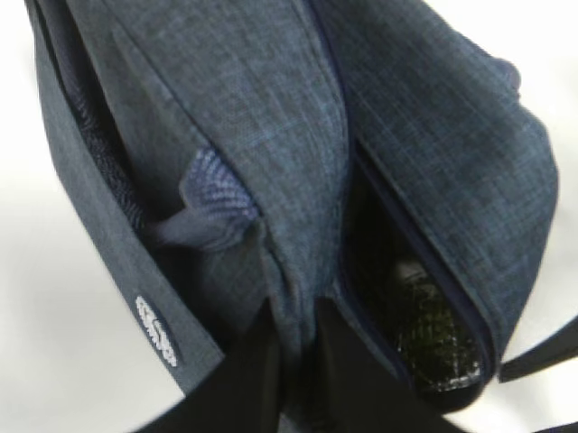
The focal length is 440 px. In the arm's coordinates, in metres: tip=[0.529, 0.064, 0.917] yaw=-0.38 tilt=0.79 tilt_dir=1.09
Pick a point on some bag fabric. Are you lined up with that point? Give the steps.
Bag fabric: at (272, 152)
Going straight down, the gripper lands at: (266, 367)
Gap right in the picture ≈ -0.010 m
Gap up in the picture ≈ 0.036 m
Picture right, in the arm's axes = (cos(yaw), sin(yaw)) = (cos(-0.38), sin(-0.38)) = (0.929, -0.371)
Picture up, in the arm's axes = (-sin(yaw), cos(yaw)) = (0.371, 0.929)
Move = gap right × picture right + gap up × picture up = -0.010 × (0.929, -0.371) + 0.036 × (0.371, 0.929) = (0.004, 0.037) m
Goal = tip + move = (0.529, 0.064) + (0.004, 0.037) = (0.533, 0.101) m
Length of the move = √(0.004² + 0.037²) = 0.037 m
Lined up (within 0.02 m)? 0.037 ≥ 0.02, so no
